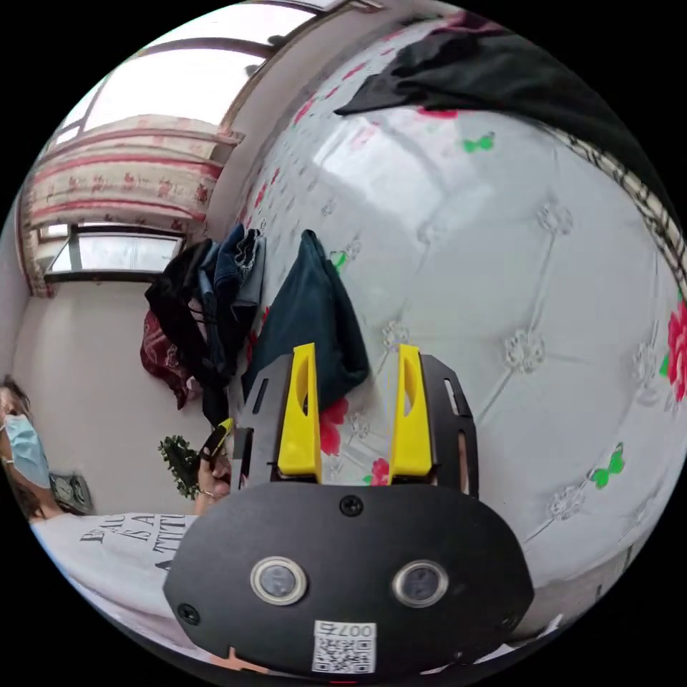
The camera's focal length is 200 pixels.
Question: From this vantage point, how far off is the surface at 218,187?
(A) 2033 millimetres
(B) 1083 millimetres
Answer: (B) 1083 millimetres

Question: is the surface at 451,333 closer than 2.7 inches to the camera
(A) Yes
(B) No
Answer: (B) No

